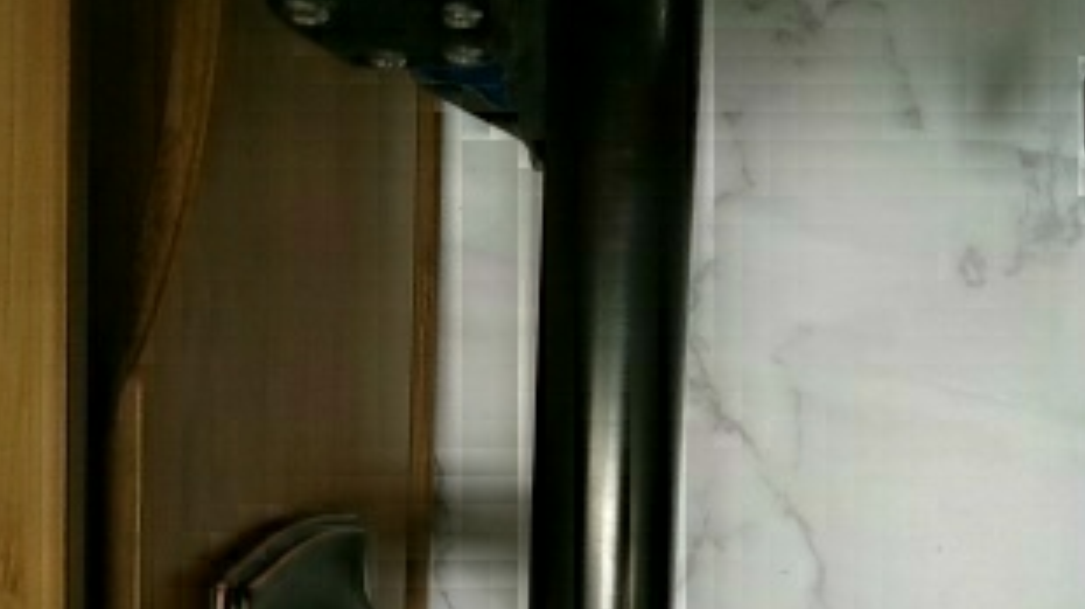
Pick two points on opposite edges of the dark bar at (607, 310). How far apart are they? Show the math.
Physical size ≈ 2.0 cm
Endpoints: (540, 308), (684, 313)
Size in the image = sqrt((684 - 540)^2 + (313 - 308)^2) = 144 px
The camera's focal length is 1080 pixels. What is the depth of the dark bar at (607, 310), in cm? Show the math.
Depth = focal length * physical size / size in the image = 1080 * 2.0 / 144 = 15.0 cm
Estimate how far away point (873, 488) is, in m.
0.224
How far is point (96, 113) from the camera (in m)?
0.118
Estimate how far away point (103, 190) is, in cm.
12.0
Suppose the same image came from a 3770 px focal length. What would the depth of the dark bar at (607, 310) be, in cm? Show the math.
Depth = focal length * physical size / size in the image = 3770 * 2.0 / 144 = 52.4 cm
